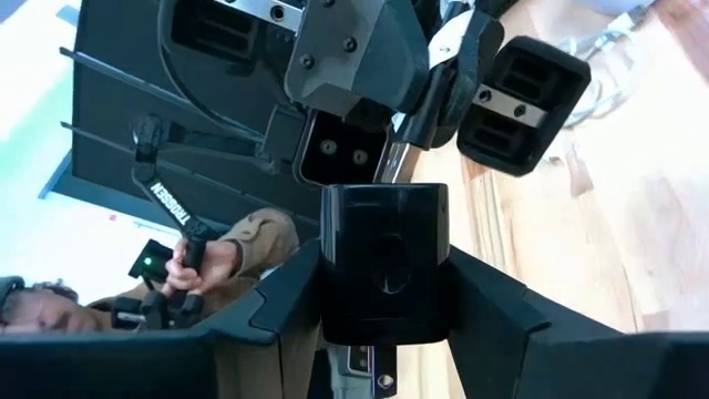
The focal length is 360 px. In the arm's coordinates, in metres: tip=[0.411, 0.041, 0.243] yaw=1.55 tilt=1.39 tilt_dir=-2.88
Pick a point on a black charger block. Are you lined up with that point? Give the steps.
Black charger block: pixel (381, 261)
Spot straight below the gripper: below the image
Offset right in the image ≈ 0.011 m
Offset up in the image ≈ -0.015 m, ignoring height (the point only appears above the landing spot because of the viewpoint)
Image right, in the arm's axes = (cos(yaw), sin(yaw)) = (cos(1.55), sin(1.55)) = (0.021, 1.000)
Image up, in the arm's axes = (-sin(yaw), cos(yaw)) = (-1.000, 0.021)
Move = offset right × image right + offset up × image up = 0.011 × (0.021, 1.000) + (-0.015) × (-1.000, 0.021) = (0.015, 0.011) m
Goal = tip + move = (0.411, 0.041) + (0.015, 0.011) = (0.426, 0.052) m
Length of the move = √(0.015² + 0.011²) = 0.019 m
Lined up (within 0.02 m)? 0.019 < 0.02, so yes
